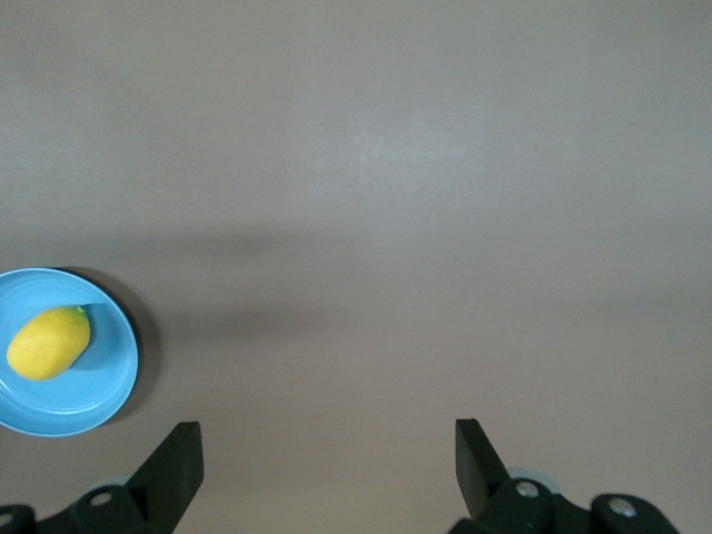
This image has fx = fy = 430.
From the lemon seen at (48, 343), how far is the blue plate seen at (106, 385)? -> I get 90 mm.
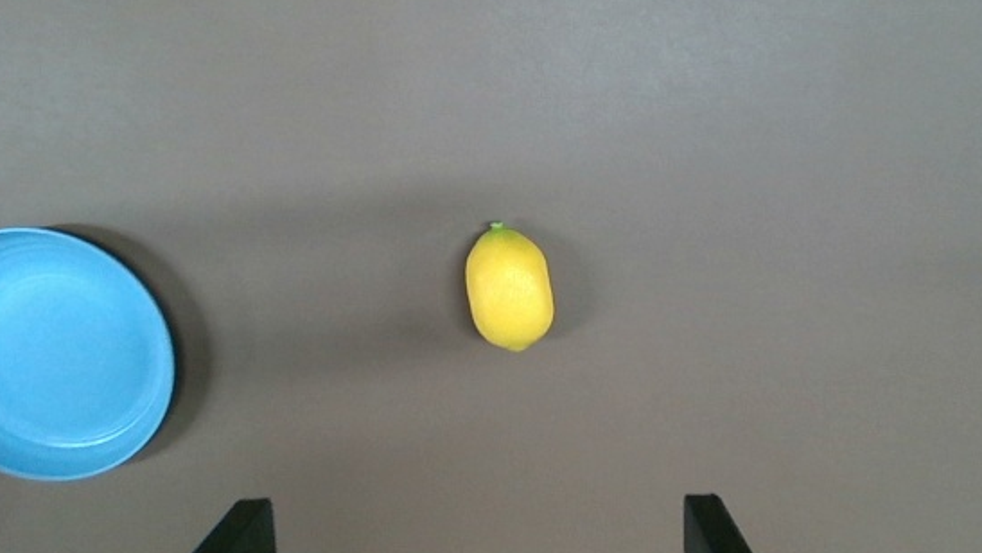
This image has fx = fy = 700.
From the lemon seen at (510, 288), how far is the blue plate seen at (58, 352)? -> I get 367 mm.
